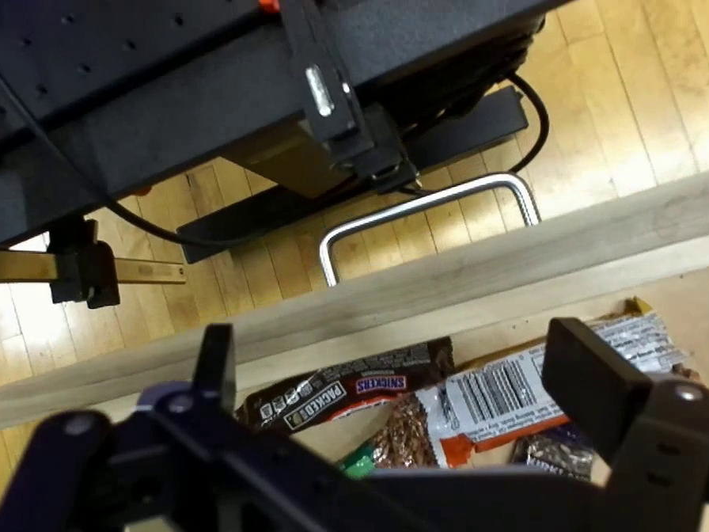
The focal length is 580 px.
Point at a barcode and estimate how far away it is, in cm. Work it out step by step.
Pixel: (495, 390)
Opposite edges: (465, 402), (525, 378)
Size in pixels = sqrt((525 - 465)^2 + (402 - 378)^2) = 65 px
Physical size: about 3.2 cm
Distance = focal length * physical size / size in pixels = 580 * 3.2 / 65 = 28.6 cm
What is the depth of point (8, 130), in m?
0.284
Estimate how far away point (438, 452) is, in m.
0.307
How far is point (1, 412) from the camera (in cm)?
27.6
